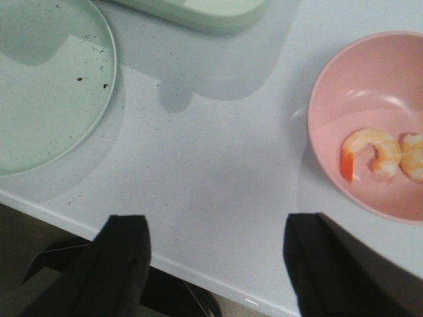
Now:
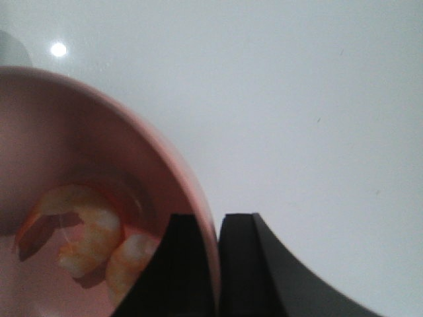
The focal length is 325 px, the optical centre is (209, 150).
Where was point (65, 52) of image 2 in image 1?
out of view
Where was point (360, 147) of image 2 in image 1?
out of view
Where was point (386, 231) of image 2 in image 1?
out of view
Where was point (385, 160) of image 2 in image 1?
out of view
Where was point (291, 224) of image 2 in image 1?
out of view
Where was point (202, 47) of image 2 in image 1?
out of view
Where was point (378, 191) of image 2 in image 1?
out of view
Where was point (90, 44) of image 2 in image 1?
out of view
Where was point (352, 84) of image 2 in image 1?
out of view
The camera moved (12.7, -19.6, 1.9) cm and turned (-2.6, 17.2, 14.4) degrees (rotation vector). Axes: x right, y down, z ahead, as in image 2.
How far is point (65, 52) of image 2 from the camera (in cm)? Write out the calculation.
Same point in image 1: out of view, so can't triangulate
Estimated depth ≈ 32.4 cm
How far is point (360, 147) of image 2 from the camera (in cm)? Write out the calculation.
Same point in image 1: out of view, so can't triangulate
Estimated depth ≈ 37.0 cm
